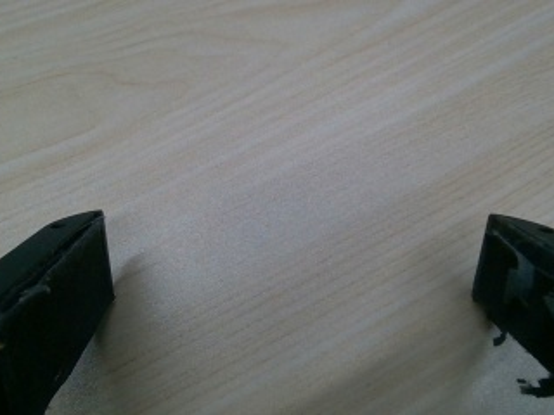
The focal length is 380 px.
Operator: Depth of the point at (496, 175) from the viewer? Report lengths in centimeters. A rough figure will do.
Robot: 12 centimetres
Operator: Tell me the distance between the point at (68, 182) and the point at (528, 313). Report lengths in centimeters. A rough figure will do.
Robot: 12 centimetres
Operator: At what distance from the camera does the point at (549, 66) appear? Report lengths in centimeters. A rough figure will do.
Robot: 14 centimetres
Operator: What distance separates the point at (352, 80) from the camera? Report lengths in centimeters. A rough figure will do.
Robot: 13 centimetres
